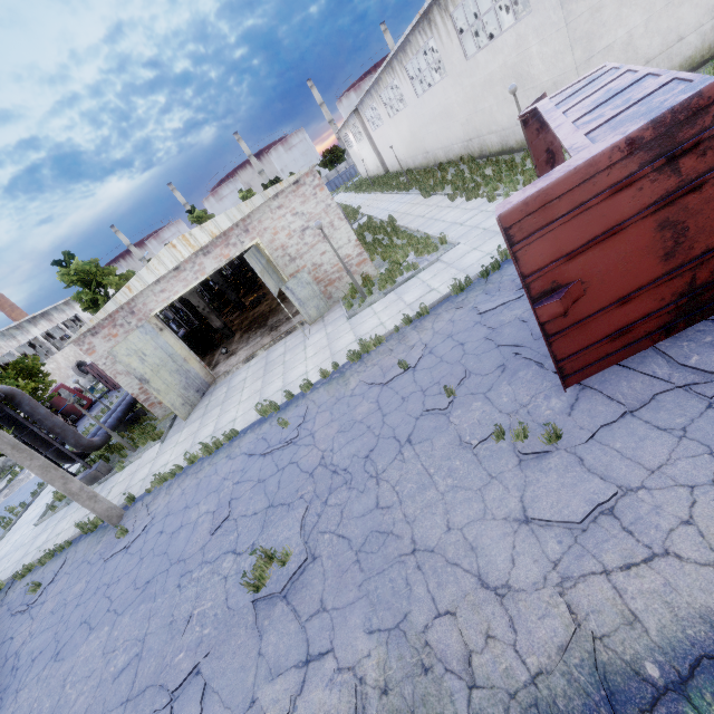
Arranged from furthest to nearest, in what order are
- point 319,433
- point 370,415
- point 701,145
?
1. point 319,433
2. point 370,415
3. point 701,145

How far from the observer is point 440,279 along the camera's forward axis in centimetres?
1183

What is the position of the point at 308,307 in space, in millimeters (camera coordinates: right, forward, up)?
(-2023, 14883, 2070)

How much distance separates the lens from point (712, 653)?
2.99 meters

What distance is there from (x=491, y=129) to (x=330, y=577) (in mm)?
22629

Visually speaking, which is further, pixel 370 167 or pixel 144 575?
pixel 370 167

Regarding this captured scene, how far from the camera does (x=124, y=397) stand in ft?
66.1

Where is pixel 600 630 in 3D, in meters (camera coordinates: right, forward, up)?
(2.36, 3.45, -2.65)

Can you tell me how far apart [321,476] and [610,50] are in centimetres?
1756

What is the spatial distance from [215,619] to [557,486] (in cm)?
594

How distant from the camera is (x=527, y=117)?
30.0ft

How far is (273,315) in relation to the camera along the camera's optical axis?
20469 millimetres

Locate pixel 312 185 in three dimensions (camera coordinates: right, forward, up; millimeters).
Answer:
(-1752, 14195, 6809)

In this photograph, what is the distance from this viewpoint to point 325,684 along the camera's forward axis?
4.40 m

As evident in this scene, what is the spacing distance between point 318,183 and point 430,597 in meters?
14.1

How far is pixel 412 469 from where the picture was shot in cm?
629

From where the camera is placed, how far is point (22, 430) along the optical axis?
1440cm

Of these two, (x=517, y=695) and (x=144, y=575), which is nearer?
(x=517, y=695)

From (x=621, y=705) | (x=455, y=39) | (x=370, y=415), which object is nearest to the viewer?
(x=621, y=705)

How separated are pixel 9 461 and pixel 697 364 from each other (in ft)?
143

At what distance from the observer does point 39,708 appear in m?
6.81

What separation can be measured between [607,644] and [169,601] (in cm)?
748
